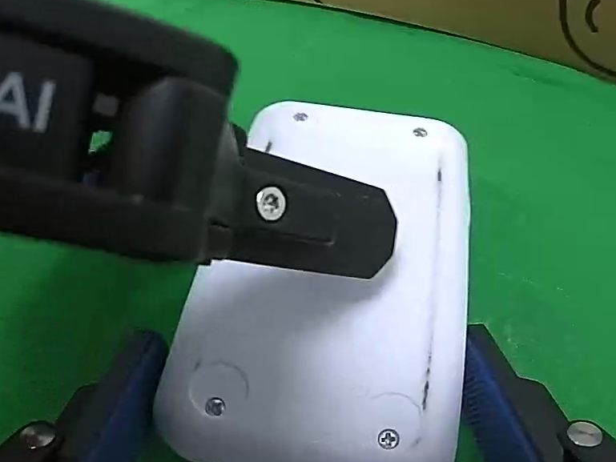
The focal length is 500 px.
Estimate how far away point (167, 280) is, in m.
0.14
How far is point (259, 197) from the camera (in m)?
0.08
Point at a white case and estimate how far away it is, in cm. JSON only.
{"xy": [332, 314], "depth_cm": 10.7}
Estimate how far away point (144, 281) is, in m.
0.14
